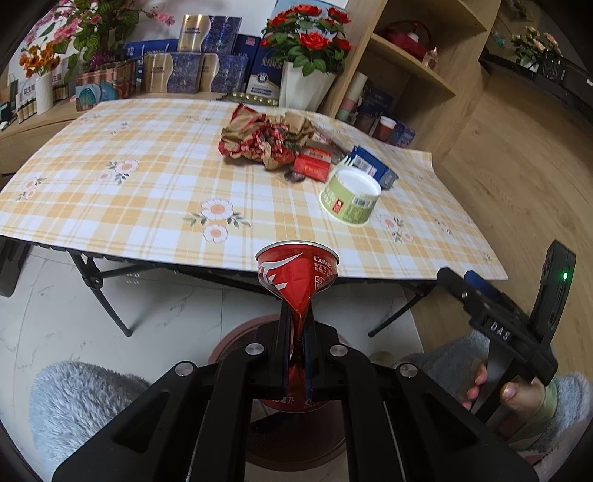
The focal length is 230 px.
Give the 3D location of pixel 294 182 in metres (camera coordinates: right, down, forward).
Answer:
(0.000, -0.099, 0.344)

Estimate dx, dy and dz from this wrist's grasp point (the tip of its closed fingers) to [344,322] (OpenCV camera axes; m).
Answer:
(0.181, 0.241, 0.659)

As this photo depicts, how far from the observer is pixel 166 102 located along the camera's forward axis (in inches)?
18.16

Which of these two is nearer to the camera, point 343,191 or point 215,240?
point 215,240

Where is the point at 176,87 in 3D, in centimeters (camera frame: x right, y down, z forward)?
(-43.5, -58.7, 60.5)

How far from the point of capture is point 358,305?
33.68 inches

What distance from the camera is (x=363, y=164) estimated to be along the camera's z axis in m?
0.397

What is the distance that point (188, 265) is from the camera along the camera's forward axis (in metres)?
0.200

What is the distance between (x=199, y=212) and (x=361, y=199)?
20.5 cm

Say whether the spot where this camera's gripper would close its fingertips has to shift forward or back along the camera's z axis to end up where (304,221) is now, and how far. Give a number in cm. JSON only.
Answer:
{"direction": "forward", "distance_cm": 16.0}

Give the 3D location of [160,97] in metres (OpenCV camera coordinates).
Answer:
(-0.473, -0.524, 0.569)

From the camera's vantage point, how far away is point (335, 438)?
0.869ft

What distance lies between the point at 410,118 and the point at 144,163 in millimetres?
1031

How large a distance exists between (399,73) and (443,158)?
460mm

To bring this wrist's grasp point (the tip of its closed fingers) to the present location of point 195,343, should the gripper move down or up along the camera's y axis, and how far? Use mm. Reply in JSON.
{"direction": "down", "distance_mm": 248}

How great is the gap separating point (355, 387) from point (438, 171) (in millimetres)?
1034

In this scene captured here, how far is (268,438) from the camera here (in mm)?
308

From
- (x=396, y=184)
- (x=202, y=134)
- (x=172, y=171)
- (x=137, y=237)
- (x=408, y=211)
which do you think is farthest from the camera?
(x=396, y=184)

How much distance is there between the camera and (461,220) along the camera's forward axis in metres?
0.536

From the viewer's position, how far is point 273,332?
8.6 centimetres

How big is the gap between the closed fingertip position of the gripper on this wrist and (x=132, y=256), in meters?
0.167

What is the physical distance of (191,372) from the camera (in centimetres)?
5.8

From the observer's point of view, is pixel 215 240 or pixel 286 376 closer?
pixel 286 376

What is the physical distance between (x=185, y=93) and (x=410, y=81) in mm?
992

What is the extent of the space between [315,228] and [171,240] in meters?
0.172

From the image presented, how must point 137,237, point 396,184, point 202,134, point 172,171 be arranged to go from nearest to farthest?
point 137,237 < point 172,171 < point 202,134 < point 396,184

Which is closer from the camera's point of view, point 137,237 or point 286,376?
point 286,376
